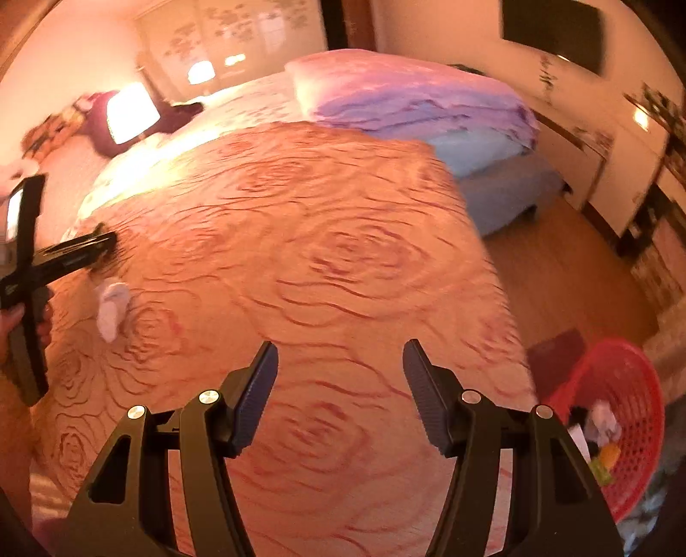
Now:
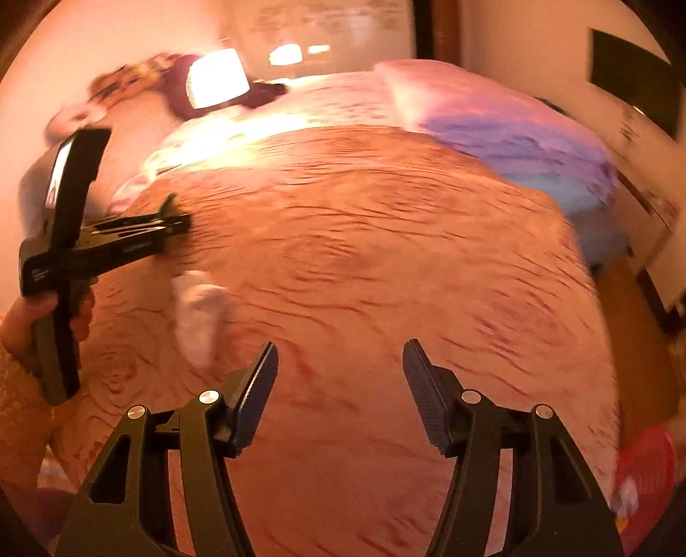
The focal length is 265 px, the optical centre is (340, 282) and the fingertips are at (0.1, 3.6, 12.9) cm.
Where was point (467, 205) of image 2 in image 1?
[320, 170]
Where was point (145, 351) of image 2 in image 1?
[84, 348]
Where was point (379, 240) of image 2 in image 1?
[236, 219]
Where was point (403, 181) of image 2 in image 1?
[266, 166]
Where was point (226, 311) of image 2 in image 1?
[129, 302]
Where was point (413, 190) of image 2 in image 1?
[273, 171]
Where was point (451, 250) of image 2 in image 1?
[295, 211]
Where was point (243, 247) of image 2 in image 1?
[142, 253]
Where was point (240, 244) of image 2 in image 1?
[140, 251]
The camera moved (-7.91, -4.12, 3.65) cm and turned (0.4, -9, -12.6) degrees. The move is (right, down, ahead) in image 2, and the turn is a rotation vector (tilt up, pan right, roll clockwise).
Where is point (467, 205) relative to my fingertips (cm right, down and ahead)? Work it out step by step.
Match in image 1: (320, 170)
Lens distortion: too large to triangulate
Depth by eye ≈ 23.2 cm
Right of the camera ≈ 12.5 cm
Down from the camera ≈ -7.7 cm
Offset = (right, down, depth) − fingertips = (12.5, -7.7, 23.2) − (0.1, 3.6, 12.9) = (12.4, -11.3, 10.3) cm
If I closed now, would that point be between the fingertips? no
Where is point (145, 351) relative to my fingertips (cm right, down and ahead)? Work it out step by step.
Match in image 1: (84, 348)
Lens distortion: too large to triangulate
Depth by eye ≈ 16.3 cm
Right of the camera ≈ -15.6 cm
Down from the camera ≈ 5.5 cm
Offset = (right, down, depth) − fingertips = (-15.6, 5.5, 16.3) − (0.1, 3.6, 12.9) = (-15.7, 1.9, 3.4) cm
If I closed now, would that point be between the fingertips? no
